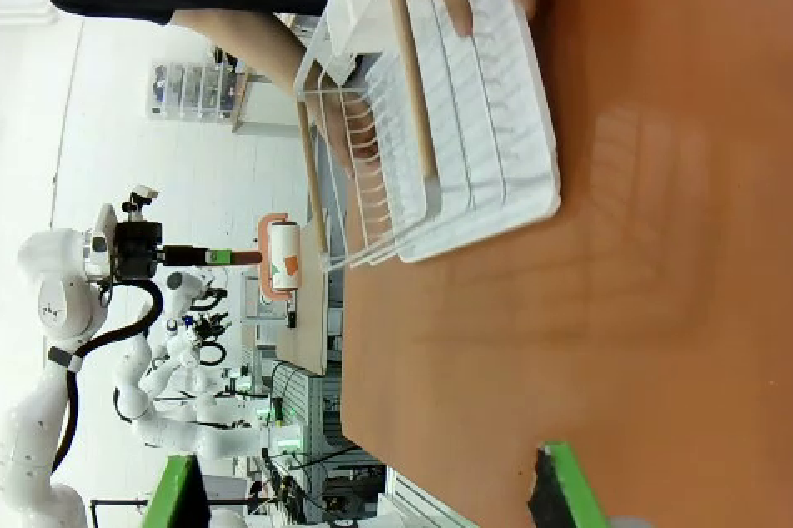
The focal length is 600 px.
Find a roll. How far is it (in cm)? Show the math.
Position in the image: (284, 234)
Opposite edges: (283, 222), (285, 290)
Span in pixels = √((285 − 283)² + (290 − 222)²) = 68 px
Physical span ≈ 10.6 cm
Distance = focal length × physical span ÷ span in pixels = 600 × 10.6 ÷ 68 = 93.5 cm
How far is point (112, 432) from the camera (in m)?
3.51
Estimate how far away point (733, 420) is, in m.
0.35
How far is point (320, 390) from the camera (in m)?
2.02
